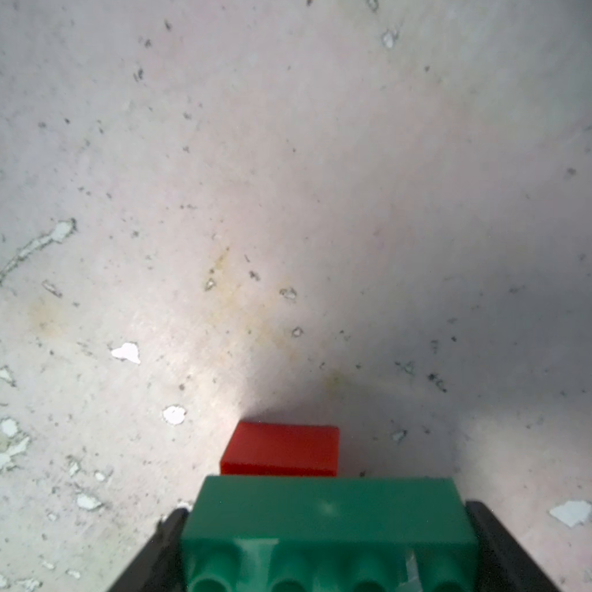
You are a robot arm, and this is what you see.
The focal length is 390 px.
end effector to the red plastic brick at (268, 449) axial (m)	0.02
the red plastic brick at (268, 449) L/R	left
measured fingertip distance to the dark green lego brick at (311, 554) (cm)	2
